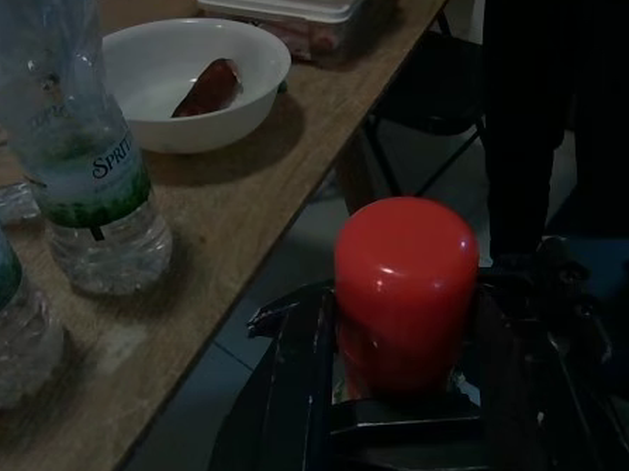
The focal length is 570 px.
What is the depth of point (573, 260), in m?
0.13
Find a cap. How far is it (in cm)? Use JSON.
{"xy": [405, 279], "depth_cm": 9.8}
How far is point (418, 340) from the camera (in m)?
0.10
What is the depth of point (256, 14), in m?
0.51
